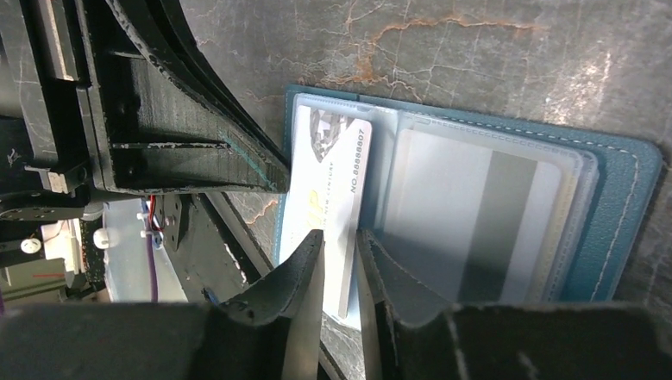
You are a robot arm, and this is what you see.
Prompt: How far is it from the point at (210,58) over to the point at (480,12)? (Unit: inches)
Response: 8.2 inches

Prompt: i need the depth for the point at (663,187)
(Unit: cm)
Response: 8.4 centimeters

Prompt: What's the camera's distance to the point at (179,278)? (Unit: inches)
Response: 14.6 inches

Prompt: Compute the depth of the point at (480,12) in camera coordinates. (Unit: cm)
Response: 11.3 centimeters

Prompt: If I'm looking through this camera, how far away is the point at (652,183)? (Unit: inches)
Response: 3.4 inches

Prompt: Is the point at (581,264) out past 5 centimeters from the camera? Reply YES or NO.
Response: YES

